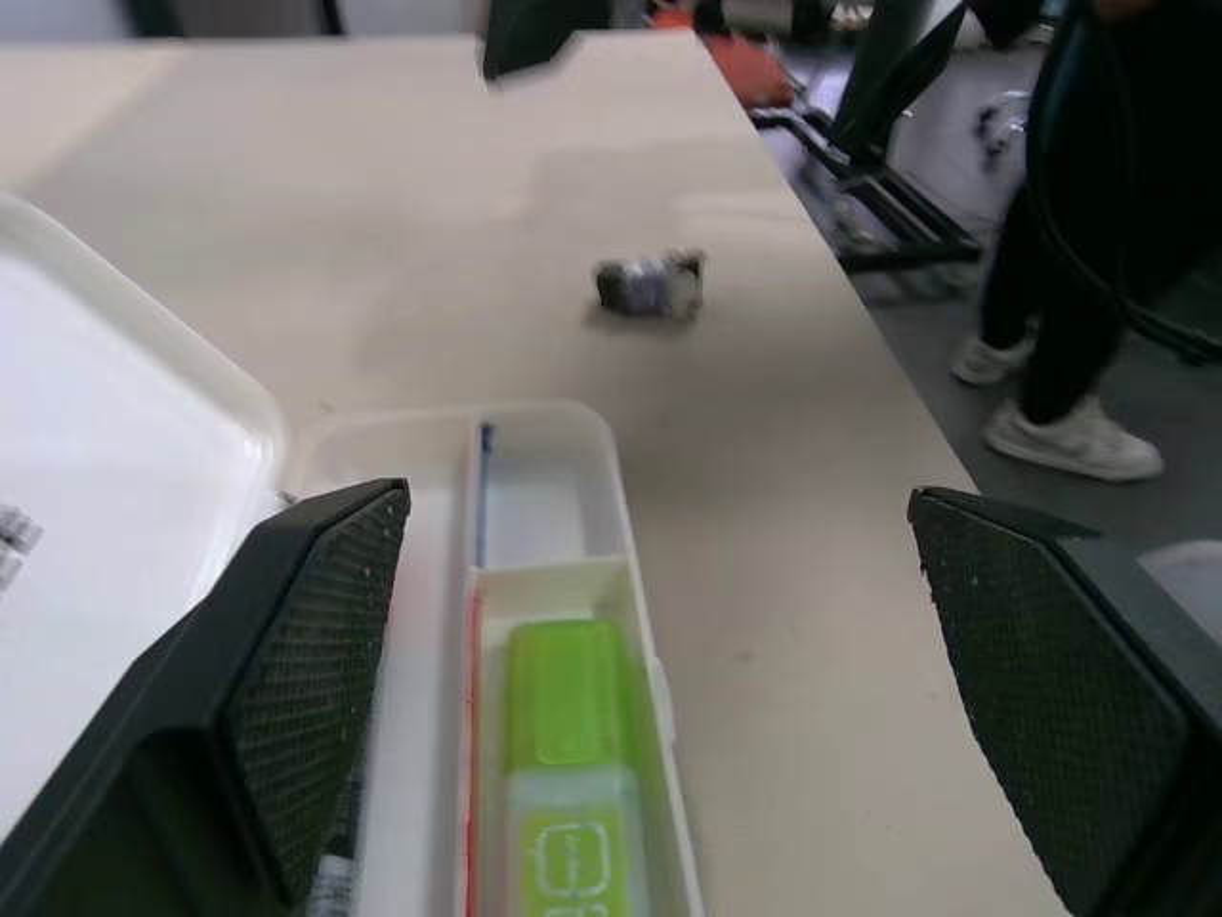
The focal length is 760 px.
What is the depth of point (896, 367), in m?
0.26
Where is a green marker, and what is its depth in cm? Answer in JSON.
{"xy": [575, 845], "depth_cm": 13.5}
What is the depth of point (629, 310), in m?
0.29
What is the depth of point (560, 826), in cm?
13.7
